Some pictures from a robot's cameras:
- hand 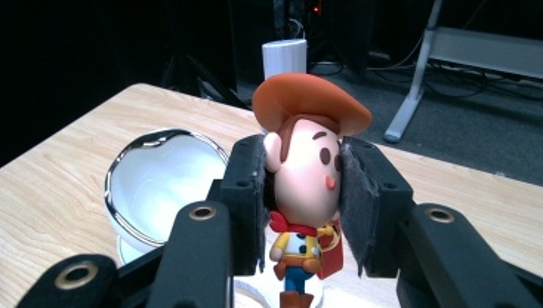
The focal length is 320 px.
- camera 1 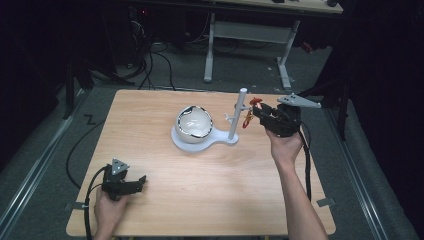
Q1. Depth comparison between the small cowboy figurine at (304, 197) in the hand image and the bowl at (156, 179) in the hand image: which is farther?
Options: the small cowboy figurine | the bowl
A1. the bowl

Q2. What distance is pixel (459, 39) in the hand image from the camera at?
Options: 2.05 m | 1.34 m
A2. 1.34 m

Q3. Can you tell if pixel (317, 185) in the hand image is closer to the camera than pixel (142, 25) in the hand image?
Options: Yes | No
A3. Yes

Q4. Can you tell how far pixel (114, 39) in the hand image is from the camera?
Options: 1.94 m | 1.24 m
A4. 1.24 m

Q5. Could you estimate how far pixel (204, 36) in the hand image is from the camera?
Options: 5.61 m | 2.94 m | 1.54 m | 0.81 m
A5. 1.54 m

